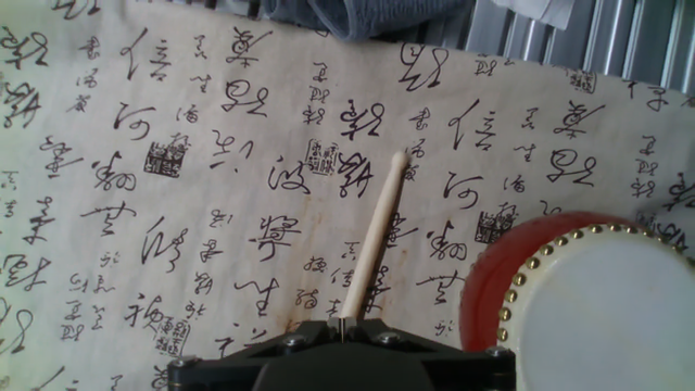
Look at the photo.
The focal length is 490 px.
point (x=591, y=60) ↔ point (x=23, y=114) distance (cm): 52
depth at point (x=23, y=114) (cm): 43
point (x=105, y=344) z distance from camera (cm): 43
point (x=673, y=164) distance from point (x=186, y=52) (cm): 45
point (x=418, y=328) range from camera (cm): 44
